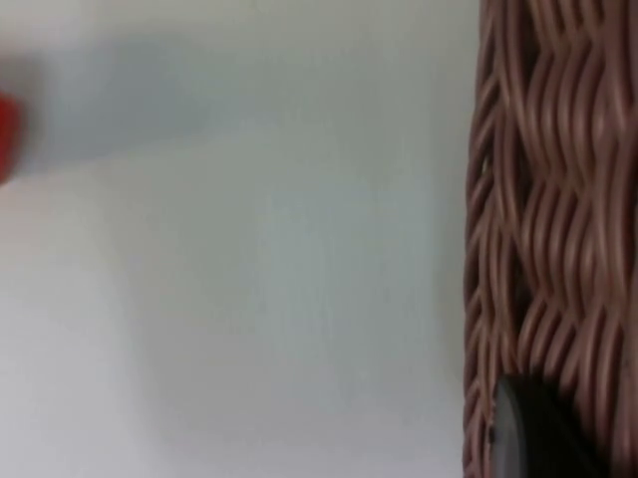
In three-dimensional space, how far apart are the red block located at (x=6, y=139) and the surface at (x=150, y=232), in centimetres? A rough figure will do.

6 cm

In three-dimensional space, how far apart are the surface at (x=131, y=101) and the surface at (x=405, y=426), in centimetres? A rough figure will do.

18 cm

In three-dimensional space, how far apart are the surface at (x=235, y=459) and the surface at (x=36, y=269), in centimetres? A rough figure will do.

11 cm

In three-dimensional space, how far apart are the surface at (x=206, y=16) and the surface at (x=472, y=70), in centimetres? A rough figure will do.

11 cm

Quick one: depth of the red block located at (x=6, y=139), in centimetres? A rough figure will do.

19 cm

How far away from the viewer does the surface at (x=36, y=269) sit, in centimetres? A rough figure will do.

22 cm

